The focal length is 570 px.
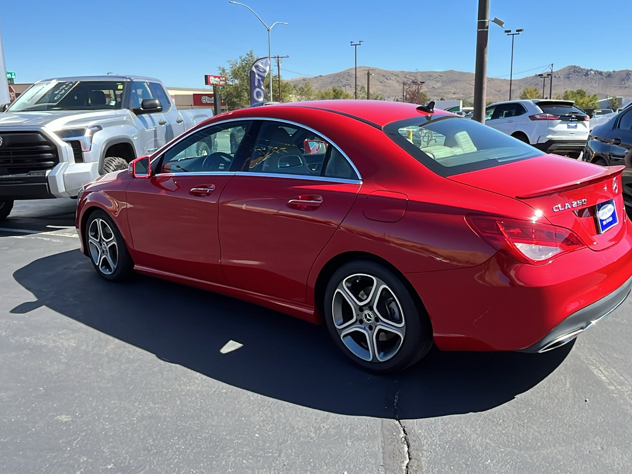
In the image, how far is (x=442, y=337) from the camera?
299 centimetres

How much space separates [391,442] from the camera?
270cm

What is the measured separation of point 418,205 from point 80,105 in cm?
693

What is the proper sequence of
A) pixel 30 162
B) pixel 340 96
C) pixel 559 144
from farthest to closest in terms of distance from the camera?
pixel 340 96 → pixel 559 144 → pixel 30 162

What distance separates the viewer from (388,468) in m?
2.51

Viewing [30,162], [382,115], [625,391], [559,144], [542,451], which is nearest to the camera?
[542,451]

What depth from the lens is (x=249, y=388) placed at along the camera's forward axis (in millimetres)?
3262

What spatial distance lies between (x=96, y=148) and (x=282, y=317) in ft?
14.7

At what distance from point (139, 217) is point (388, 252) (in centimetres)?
248

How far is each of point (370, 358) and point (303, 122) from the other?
1.56 m

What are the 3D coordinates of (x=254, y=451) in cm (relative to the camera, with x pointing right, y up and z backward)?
(-28, -100, -267)

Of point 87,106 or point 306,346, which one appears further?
point 87,106

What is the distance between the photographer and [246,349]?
12.3 ft

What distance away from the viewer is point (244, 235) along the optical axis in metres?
3.83

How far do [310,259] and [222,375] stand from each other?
87cm

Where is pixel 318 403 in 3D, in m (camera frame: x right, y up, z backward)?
(0.01, -0.89, -3.06)

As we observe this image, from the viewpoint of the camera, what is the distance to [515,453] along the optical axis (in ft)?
8.39

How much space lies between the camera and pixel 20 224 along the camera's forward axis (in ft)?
26.6

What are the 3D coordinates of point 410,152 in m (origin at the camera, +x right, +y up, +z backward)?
(0.54, 0.48, -3.26)

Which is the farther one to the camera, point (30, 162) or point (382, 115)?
point (30, 162)

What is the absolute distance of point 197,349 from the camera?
379cm

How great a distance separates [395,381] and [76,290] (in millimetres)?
3136
